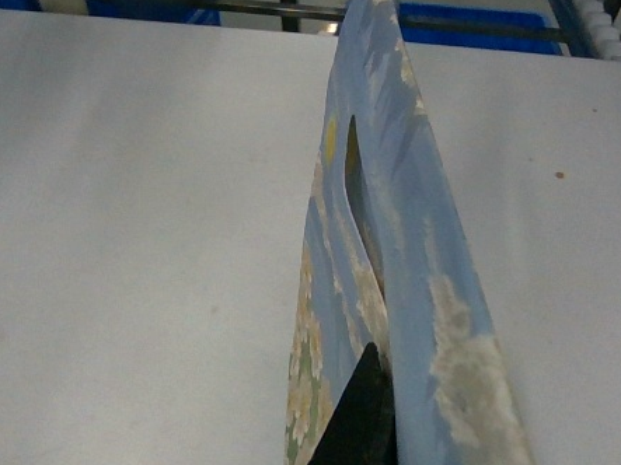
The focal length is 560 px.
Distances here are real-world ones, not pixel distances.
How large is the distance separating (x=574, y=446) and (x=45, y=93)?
1.191 ft

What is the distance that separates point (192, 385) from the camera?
0.254 metres

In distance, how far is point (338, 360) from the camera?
0.130 metres

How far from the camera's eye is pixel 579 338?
0.259 m

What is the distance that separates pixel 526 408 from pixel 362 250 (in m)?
0.174

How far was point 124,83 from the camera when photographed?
374 millimetres

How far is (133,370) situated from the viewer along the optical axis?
26.0 cm

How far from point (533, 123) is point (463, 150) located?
5.1cm

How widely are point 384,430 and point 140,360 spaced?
0.208m

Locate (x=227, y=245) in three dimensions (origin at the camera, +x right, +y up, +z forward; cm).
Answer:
(-4.3, -0.7, 29.7)

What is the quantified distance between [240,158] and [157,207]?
55 mm

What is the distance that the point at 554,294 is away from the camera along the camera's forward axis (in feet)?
0.893

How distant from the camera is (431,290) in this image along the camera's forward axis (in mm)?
75

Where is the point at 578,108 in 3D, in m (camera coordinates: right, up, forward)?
(0.168, 0.078, 0.345)

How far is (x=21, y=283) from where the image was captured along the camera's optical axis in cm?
28.9

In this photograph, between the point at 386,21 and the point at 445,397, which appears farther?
the point at 386,21

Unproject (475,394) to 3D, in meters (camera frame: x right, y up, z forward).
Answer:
(0.020, -0.020, 0.068)

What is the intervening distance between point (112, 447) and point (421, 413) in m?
0.206

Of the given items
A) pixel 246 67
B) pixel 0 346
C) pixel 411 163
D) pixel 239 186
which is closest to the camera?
pixel 411 163

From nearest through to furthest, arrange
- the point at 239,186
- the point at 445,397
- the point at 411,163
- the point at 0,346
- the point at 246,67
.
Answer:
the point at 445,397
the point at 411,163
the point at 0,346
the point at 239,186
the point at 246,67

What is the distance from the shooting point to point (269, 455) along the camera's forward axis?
0.773 ft

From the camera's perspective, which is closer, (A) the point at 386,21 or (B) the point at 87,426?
(A) the point at 386,21

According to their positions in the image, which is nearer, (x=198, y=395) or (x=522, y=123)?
(x=198, y=395)
